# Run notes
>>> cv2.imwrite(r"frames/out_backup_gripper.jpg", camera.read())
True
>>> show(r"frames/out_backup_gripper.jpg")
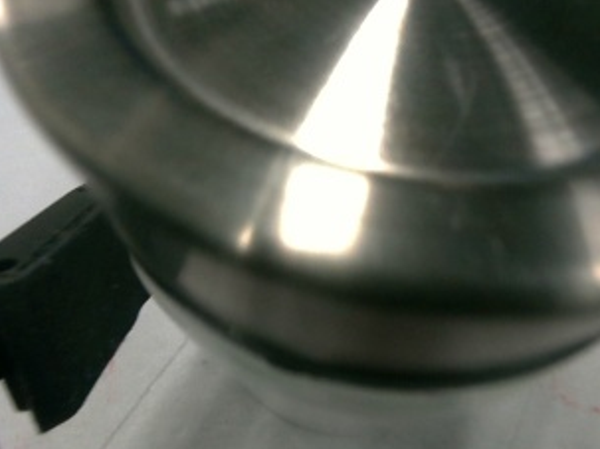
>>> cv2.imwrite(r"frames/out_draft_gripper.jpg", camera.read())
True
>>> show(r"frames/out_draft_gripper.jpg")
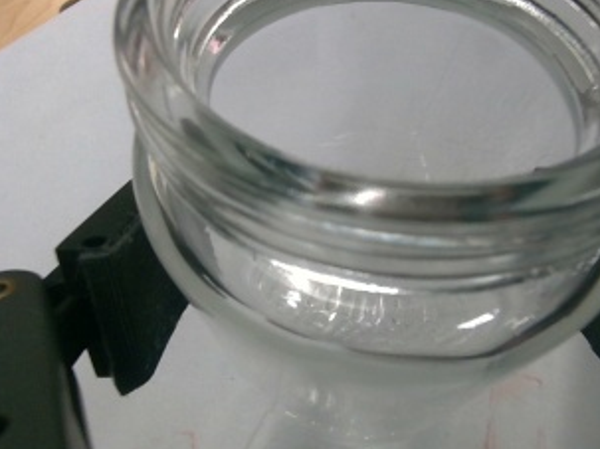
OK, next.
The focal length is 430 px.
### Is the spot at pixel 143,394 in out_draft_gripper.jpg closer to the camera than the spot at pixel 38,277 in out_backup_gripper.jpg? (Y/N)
N.

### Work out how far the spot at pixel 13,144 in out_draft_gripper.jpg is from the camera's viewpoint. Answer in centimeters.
28.2 centimeters.

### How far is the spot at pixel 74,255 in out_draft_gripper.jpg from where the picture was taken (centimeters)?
7.4 centimeters.

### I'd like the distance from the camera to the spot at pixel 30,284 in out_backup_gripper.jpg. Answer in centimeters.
6.3 centimeters.

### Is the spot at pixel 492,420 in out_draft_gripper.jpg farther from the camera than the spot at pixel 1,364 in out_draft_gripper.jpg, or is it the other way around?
The spot at pixel 492,420 in out_draft_gripper.jpg.

